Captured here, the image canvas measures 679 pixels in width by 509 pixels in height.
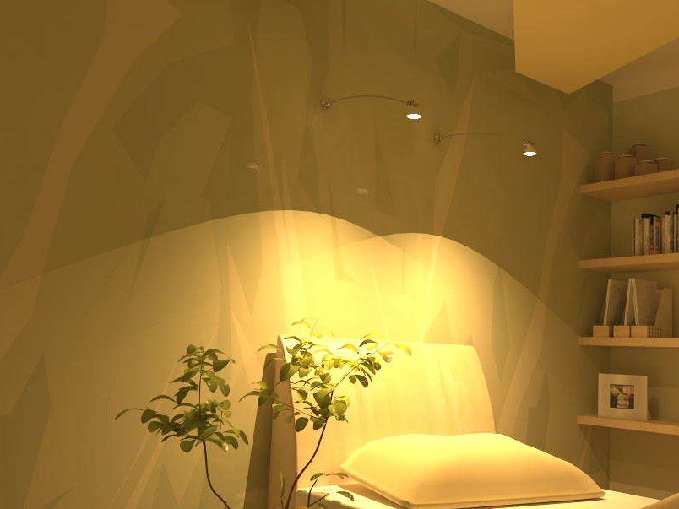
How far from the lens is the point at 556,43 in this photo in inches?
123

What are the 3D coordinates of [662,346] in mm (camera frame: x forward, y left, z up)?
(3479, -1517, -432)

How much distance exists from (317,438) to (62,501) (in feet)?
2.71

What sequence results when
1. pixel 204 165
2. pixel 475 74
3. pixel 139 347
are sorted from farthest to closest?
1. pixel 475 74
2. pixel 204 165
3. pixel 139 347

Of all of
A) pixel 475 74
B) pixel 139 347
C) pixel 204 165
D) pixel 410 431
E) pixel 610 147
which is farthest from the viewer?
pixel 610 147

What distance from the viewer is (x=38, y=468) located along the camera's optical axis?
2.17 metres

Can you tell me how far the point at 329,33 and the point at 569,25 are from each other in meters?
0.94

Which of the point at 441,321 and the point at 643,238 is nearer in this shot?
the point at 441,321

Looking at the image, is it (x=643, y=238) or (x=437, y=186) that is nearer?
(x=437, y=186)

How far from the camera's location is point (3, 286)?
2.16m

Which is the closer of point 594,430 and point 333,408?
point 333,408

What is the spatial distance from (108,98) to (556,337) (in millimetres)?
2438

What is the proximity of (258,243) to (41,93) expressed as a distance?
856 mm

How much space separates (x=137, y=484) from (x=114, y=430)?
191mm

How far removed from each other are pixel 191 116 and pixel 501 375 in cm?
185

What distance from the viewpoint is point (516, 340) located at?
354 cm

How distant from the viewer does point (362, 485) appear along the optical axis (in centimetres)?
256

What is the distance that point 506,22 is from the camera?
11.5ft

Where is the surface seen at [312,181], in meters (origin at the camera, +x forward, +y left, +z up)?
(2.86, 0.10, 0.28)

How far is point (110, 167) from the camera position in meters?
2.38

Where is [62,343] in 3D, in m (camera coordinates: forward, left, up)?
(2.24, 0.83, -0.27)

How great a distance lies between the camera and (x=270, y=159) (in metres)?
2.75

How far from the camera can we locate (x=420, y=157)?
323 cm
